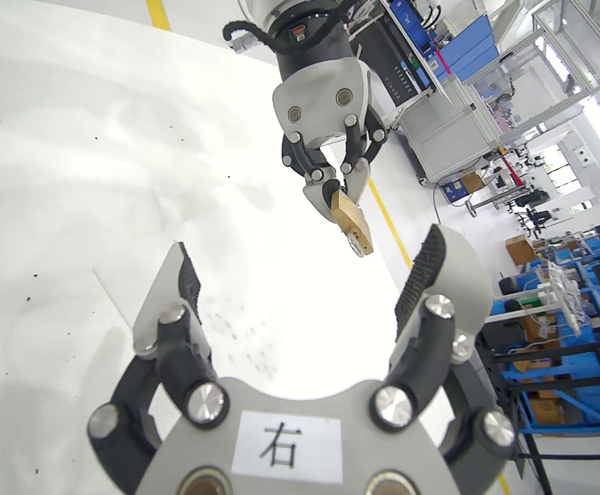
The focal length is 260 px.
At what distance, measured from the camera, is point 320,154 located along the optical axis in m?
0.206

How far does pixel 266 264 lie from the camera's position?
1.172 ft

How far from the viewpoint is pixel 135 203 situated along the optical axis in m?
0.276

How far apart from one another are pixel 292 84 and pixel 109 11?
1.857 m

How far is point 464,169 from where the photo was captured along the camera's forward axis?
10.008 ft

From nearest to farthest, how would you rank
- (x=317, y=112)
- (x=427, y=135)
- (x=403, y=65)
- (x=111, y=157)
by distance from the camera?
(x=317, y=112) → (x=111, y=157) → (x=403, y=65) → (x=427, y=135)

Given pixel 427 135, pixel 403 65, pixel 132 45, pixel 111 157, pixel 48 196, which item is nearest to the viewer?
pixel 48 196

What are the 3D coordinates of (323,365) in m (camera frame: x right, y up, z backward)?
(0.034, -0.162, -0.358)

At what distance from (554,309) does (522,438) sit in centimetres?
119.3

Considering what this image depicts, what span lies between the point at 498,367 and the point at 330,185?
8.463ft

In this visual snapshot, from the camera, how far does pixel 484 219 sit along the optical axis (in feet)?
14.636

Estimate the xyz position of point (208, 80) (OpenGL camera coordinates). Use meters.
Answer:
(-0.156, 0.289, -0.410)

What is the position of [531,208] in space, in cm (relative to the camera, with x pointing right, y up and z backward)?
(519.1, 86.7, -553.9)

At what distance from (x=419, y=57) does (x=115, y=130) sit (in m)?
3.157

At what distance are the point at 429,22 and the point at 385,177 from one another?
2.657 m

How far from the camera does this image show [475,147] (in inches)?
105.04

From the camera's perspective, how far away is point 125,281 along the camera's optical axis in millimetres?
246

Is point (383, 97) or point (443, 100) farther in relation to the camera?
point (383, 97)

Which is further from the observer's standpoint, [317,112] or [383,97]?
[383,97]

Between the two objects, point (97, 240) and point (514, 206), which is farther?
point (514, 206)

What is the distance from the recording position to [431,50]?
255.9cm

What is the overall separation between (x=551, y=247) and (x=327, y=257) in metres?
6.596

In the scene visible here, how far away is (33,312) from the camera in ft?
0.642
